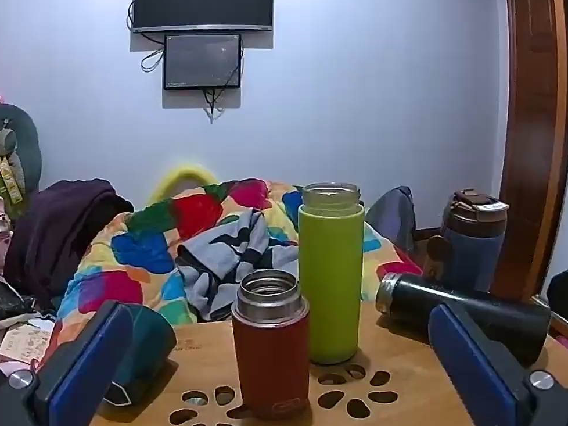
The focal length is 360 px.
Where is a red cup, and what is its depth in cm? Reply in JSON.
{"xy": [272, 343], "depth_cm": 24.6}
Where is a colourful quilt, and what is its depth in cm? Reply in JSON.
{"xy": [165, 245], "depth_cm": 88.2}
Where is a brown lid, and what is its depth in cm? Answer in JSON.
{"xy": [476, 213], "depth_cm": 36.0}
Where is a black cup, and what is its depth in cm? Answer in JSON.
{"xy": [506, 318], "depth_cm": 30.9}
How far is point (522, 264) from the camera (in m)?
2.107
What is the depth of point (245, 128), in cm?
195.2
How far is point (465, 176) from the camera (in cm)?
238.2
